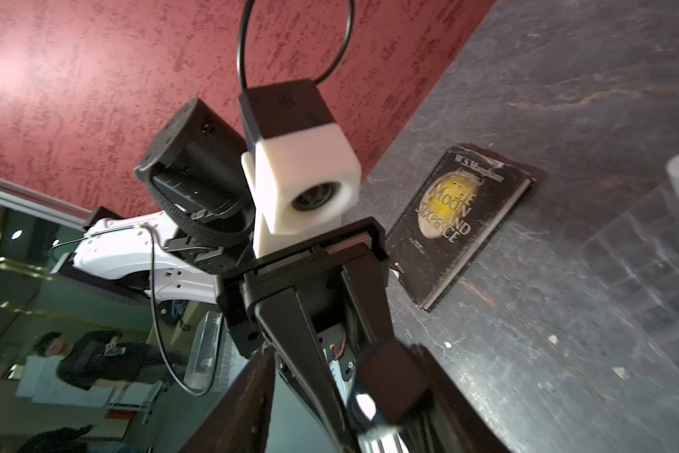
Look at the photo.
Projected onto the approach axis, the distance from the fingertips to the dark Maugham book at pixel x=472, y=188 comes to 29 cm.
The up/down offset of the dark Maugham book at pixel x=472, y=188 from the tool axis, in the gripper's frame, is 6 cm down.
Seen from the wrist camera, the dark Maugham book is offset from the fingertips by 19 cm right.
